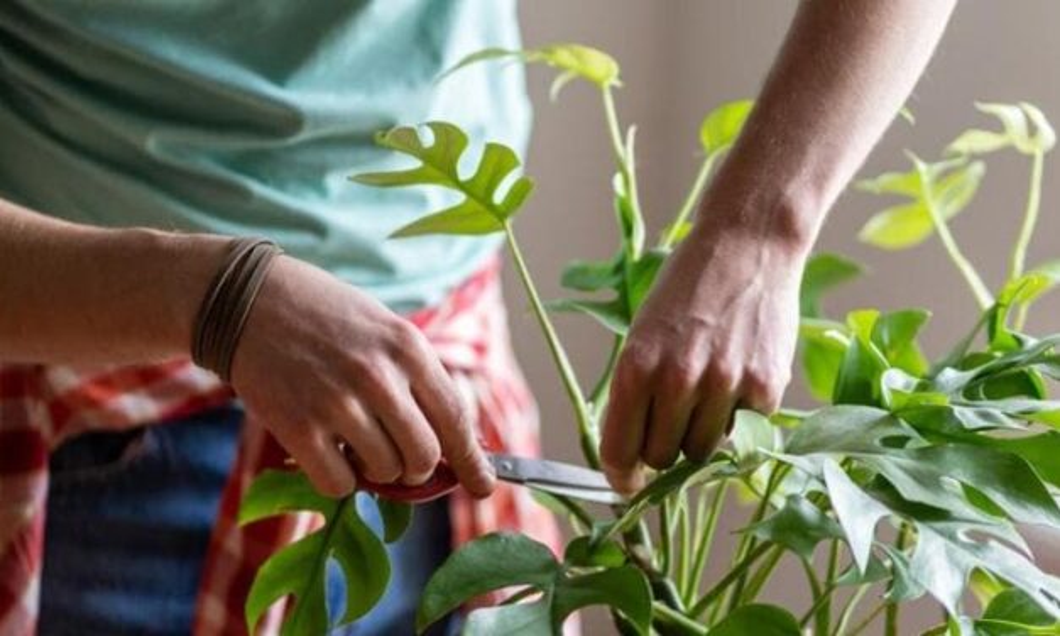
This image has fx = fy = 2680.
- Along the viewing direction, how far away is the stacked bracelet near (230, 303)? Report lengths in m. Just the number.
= 1.25
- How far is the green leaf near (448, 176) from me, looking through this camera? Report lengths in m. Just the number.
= 1.31
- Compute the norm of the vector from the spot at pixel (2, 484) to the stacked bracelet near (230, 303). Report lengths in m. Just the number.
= 0.33
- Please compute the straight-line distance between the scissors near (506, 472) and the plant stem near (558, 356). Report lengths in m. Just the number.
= 0.07
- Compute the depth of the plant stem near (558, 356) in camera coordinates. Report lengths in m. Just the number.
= 1.32
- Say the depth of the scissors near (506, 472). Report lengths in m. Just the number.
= 1.29
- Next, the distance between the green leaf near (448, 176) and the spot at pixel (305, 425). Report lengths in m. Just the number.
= 0.15
